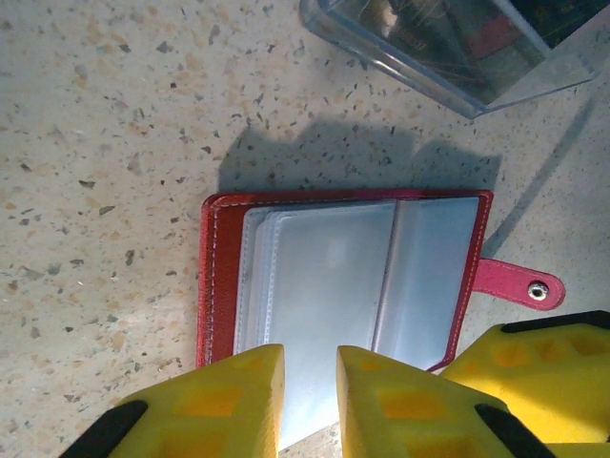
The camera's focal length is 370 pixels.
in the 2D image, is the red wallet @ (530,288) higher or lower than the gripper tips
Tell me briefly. The red wallet @ (530,288) is higher in the 2D image.
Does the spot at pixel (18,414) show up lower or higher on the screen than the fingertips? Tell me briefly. In the 2D image, the spot at pixel (18,414) appears lower than the fingertips.
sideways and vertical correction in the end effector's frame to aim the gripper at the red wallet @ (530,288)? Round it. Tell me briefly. Shift 12 centimeters to the right and 5 centimeters down.
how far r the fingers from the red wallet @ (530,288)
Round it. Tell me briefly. About 16 centimeters from the red wallet @ (530,288).
